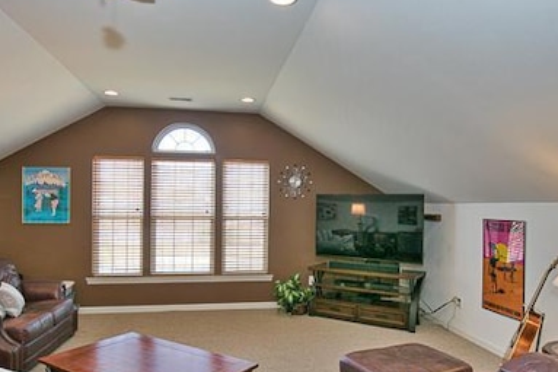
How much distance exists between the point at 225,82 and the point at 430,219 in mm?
3207

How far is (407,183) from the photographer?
5.59 metres

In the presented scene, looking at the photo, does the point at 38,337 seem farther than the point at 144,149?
No

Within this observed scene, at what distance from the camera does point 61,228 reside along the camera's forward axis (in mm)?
6148

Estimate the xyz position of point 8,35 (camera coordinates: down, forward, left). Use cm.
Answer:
(-110, 345, 199)

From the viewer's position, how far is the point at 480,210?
16.2ft

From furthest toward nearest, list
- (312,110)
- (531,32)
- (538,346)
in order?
(312,110)
(538,346)
(531,32)

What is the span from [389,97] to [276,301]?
3.85m

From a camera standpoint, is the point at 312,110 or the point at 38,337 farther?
the point at 312,110

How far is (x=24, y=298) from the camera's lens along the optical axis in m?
4.91

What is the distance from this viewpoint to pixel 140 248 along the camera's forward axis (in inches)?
248

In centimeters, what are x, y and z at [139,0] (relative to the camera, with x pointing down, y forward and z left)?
(-116, 293, 88)

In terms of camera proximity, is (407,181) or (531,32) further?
(407,181)

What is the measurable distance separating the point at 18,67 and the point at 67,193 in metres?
2.55

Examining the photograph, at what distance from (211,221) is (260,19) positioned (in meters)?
3.76

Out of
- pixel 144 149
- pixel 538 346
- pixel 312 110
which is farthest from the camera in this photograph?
pixel 144 149

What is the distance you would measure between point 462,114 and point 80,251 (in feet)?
16.9

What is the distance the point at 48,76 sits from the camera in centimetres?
438

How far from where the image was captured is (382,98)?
3.70 meters

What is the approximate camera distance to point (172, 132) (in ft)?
21.3

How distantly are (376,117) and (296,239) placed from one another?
2.91 meters

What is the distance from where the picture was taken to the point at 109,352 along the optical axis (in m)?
3.40

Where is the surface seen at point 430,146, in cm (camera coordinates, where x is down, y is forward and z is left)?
(-35, 410, -138)
